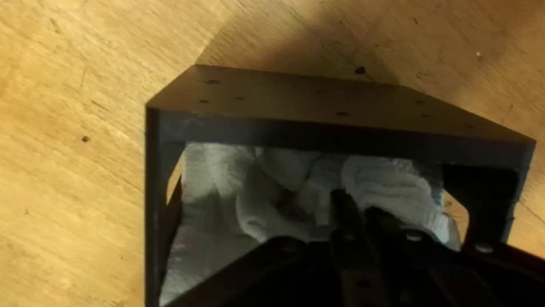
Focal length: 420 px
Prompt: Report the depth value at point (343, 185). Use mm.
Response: 174 millimetres

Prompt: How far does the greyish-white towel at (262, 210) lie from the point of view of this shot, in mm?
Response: 184 millimetres

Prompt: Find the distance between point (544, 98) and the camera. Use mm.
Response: 278 millimetres

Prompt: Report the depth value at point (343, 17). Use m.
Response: 0.256 metres

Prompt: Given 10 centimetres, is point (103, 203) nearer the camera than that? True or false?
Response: false

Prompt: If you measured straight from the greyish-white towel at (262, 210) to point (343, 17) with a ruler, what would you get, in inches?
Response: 5.4 inches

